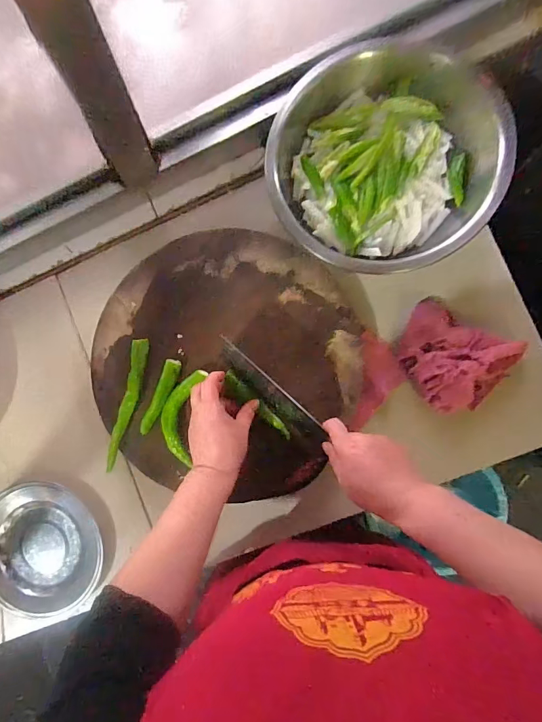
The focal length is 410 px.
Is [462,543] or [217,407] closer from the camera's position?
[462,543]

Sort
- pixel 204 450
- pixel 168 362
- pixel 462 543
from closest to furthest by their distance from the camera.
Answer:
1. pixel 462 543
2. pixel 204 450
3. pixel 168 362

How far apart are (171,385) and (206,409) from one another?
9.6cm

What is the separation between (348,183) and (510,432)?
407mm

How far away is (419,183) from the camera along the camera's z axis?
61.3cm

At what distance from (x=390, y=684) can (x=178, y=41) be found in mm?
2471

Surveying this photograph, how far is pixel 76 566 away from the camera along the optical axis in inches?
22.22

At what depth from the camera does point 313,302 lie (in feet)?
1.911

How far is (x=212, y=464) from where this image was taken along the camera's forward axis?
467 millimetres

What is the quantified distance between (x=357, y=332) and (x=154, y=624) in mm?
426

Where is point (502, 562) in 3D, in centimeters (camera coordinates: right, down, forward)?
(19.4, 17.6, 36.9)

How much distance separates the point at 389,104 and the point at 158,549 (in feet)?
2.065

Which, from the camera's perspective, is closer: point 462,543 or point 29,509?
point 462,543

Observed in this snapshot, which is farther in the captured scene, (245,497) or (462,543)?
(245,497)

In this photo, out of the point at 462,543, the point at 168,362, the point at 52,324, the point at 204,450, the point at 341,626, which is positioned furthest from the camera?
the point at 52,324

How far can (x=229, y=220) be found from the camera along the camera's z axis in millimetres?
653

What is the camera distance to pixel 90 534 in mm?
562

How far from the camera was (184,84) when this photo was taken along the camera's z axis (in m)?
1.982

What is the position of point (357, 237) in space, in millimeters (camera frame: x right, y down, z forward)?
(109, -161, 608)

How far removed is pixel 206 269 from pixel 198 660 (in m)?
0.482

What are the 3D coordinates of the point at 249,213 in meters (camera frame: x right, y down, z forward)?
(-0.038, -0.213, 0.648)

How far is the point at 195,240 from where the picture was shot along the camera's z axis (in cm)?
60.3

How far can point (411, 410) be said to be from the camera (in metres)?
0.603
